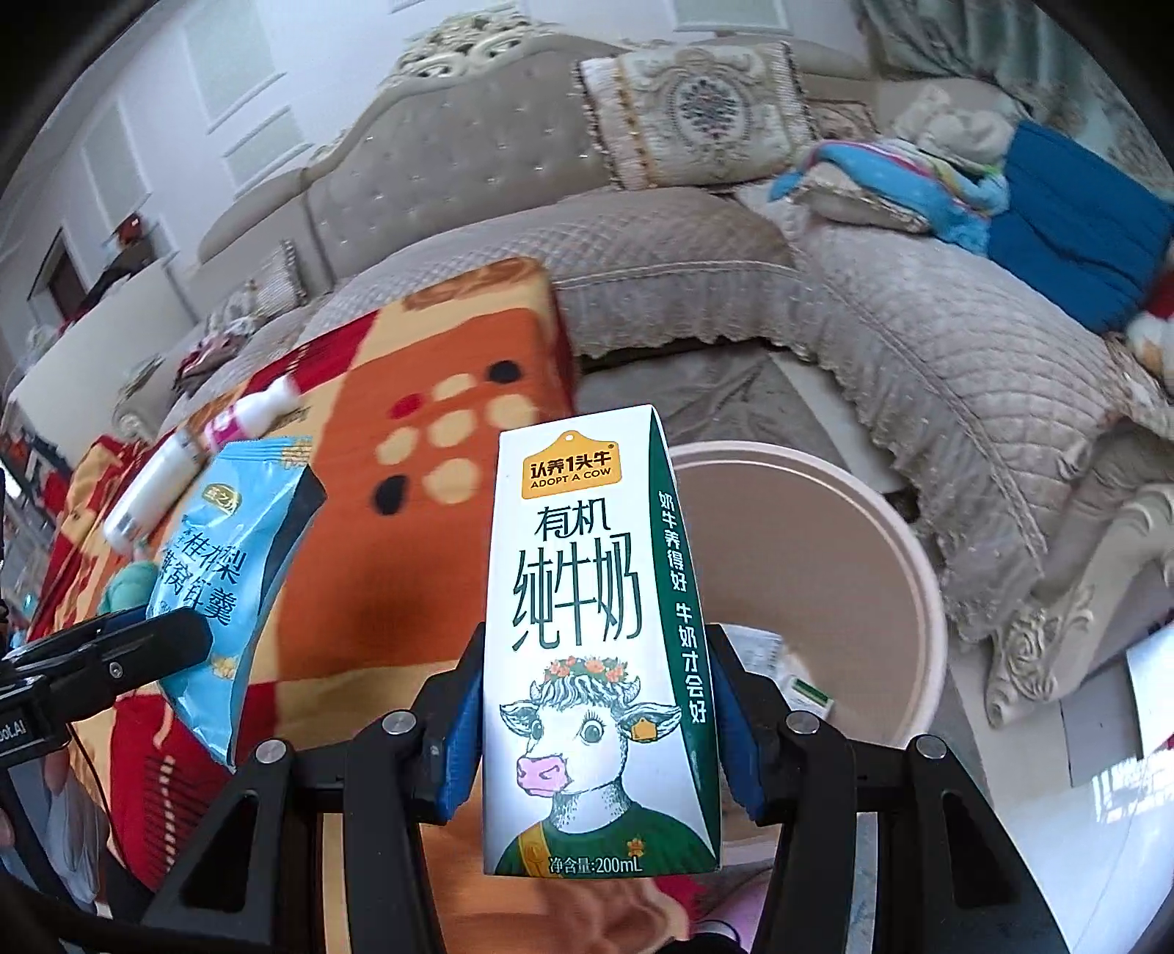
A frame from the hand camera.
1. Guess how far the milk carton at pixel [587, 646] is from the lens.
89 mm
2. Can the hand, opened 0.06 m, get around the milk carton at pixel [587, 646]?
Yes
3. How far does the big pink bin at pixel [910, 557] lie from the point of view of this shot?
215 mm
